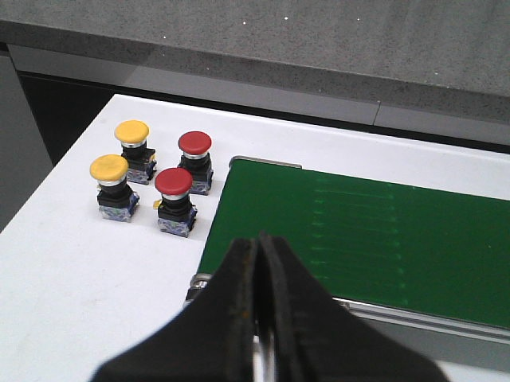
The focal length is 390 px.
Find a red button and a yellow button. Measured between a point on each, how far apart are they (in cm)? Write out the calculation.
Red button: at (195, 142), depth ≈ 44.6 cm
Yellow button: at (108, 167), depth ≈ 40.7 cm
Difference in the image plane ≈ 8.8 cm
Depth difference = 44.6 - 40.7 = 3.9 cm
Distance = √(difference in the image plane² + depth difference²) = √(8.8² + 3.9²) = 9.6 cm
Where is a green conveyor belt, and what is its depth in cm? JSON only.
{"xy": [425, 251], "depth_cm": 36.4}
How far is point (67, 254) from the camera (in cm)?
41.8
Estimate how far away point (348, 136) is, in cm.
59.6
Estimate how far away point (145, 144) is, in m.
0.469
